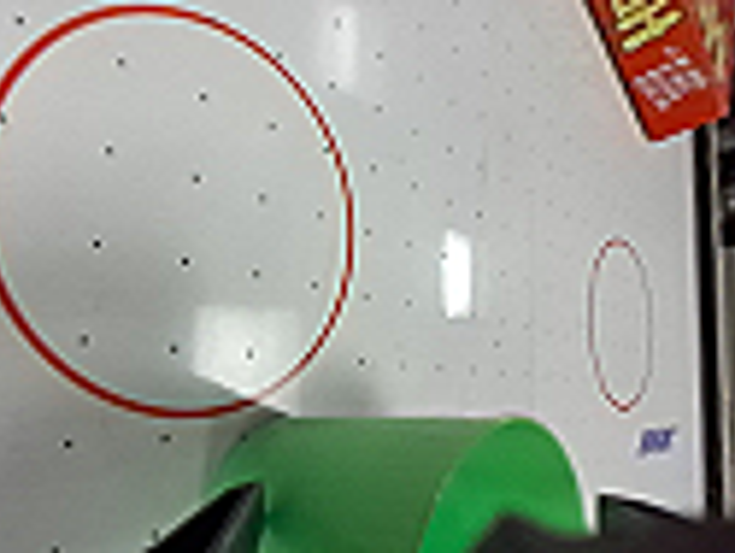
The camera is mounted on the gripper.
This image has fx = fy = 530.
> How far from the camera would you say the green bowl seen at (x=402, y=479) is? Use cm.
About 12.6 cm.
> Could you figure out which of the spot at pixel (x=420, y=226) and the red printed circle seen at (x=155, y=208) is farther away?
The spot at pixel (x=420, y=226).
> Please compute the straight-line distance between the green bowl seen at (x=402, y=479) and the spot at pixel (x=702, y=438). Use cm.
About 51.8 cm.
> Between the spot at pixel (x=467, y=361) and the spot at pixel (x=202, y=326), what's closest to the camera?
The spot at pixel (x=202, y=326).
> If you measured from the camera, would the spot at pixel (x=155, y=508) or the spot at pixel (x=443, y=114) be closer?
The spot at pixel (x=155, y=508).
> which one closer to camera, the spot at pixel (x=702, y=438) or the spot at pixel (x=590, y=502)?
The spot at pixel (x=590, y=502).
